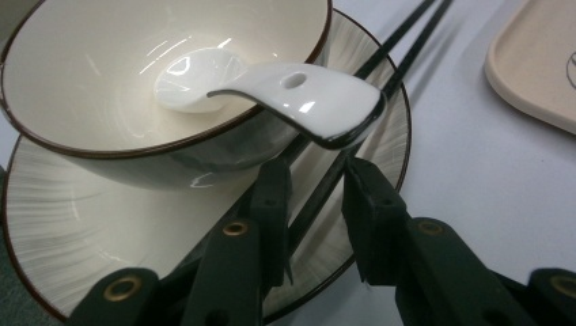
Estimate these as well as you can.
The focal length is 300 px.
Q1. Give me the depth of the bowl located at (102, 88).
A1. Looks like 12.8 centimetres.

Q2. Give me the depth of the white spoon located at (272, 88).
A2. Looks like 7.1 centimetres.

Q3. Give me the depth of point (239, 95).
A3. Looks like 8.3 centimetres.

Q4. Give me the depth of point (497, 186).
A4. Looks like 13.4 centimetres.

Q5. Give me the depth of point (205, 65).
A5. Looks like 14.5 centimetres.

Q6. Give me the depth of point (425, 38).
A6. Looks like 18.0 centimetres.

